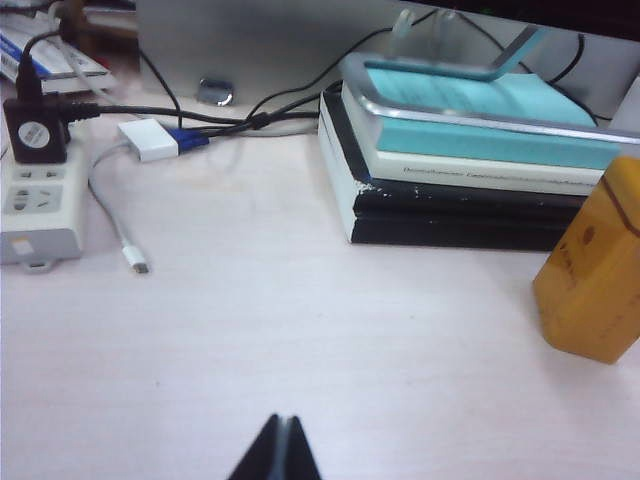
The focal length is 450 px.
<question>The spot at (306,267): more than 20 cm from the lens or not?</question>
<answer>yes</answer>
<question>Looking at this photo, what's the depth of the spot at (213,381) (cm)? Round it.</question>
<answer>roughly 28 cm</answer>
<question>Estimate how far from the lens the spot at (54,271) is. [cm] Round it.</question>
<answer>roughly 33 cm</answer>
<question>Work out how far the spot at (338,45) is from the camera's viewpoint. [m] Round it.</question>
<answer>roughly 0.56 m</answer>
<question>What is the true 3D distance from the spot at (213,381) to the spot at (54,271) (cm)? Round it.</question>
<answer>roughly 15 cm</answer>
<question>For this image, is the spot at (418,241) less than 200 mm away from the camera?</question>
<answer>no</answer>
